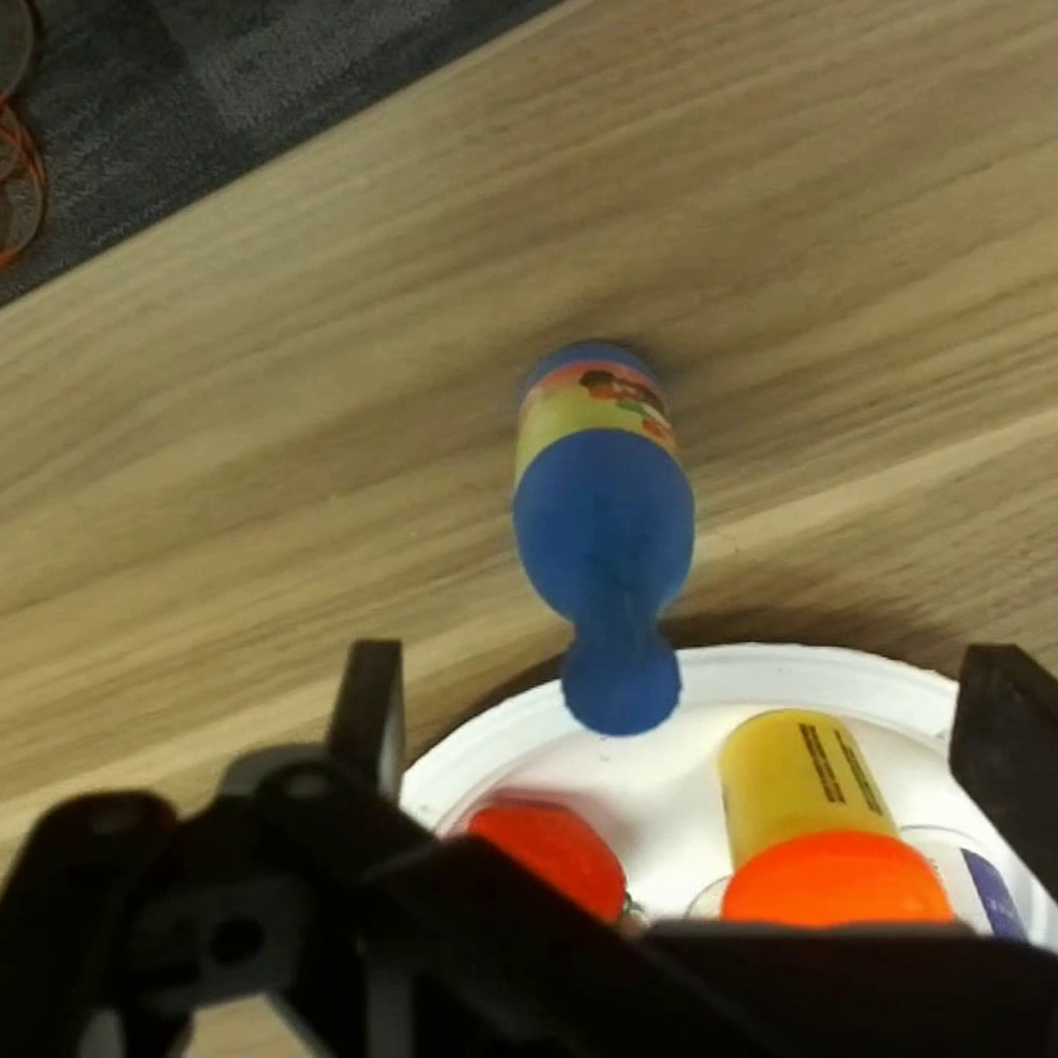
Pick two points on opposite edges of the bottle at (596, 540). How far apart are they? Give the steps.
Actual size ≈ 3.1 cm
Edge pixels: (519, 553), (694, 524)
Size in pixels = √((694 − 519)² + (553 − 524)²) = 177 px
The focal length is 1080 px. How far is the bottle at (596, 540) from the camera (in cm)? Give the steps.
Depth = focal length × actual size ÷ size in pixels = 1080 × 3.1 ÷ 177 = 18.9 cm
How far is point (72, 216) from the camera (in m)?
1.321
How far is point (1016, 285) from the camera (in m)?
0.231
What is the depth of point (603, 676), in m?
0.152
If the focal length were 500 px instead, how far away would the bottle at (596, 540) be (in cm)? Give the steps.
Depth = focal length × actual size ÷ size in pixels = 500 × 3.1 ÷ 177 = 8.8 cm
